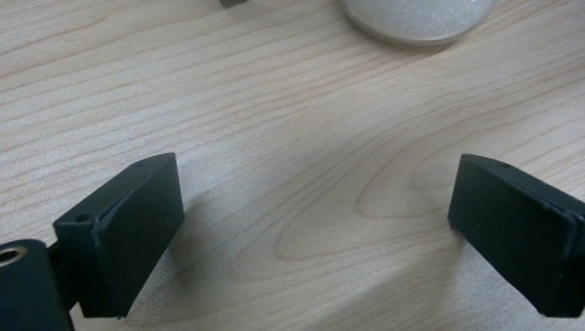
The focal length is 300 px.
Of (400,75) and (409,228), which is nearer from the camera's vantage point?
(409,228)

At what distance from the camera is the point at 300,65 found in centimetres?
14.2

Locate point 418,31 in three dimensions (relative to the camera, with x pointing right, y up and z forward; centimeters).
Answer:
(6.1, 6.5, 14.4)

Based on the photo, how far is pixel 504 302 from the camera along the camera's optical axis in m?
0.098

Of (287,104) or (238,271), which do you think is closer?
(238,271)

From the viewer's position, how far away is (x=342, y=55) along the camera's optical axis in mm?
145

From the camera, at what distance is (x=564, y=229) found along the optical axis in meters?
0.060

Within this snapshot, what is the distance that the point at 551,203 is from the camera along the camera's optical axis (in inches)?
2.49

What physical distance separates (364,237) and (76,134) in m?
0.125

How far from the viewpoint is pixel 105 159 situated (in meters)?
0.121

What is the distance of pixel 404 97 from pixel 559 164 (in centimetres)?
6.7

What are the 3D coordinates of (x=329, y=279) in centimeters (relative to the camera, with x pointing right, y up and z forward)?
(1.2, -3.8, 10.1)

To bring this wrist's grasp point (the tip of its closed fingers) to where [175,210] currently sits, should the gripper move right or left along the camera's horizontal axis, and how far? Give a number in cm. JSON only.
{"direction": "left", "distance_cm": 4.6}

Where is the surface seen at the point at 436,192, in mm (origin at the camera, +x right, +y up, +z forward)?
(55, -10, 115)

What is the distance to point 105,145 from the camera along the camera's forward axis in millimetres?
123

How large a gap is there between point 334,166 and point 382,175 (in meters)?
0.019

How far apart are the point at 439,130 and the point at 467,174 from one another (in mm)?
46

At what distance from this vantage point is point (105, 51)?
0.146m

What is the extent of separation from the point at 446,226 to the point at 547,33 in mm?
125

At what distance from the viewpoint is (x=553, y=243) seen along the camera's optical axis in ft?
0.204

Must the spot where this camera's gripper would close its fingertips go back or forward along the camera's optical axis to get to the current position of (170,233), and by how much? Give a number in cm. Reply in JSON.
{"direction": "back", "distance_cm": 2.5}

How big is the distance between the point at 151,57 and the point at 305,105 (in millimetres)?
80

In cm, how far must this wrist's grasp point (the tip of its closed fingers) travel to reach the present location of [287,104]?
3.8

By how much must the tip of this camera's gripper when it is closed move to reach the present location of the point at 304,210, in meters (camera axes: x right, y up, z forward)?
(-0.006, -0.015, 0.000)

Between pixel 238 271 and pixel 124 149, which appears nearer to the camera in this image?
pixel 238 271
